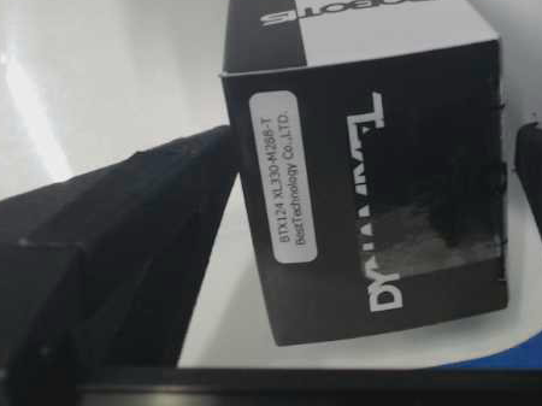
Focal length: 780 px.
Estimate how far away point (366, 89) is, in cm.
13.0
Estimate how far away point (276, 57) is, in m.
0.132
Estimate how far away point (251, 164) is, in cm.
13.3
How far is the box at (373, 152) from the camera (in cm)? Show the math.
Physical size ≈ 4.5 cm
Edges: (241, 172), (501, 134)
Size in pixels = √((501 - 241)² + (172 - 134)²) = 263 px
Distance from the camera = focal length × physical size / size in pixels = 780 × 4.5 / 263 = 13.3 cm
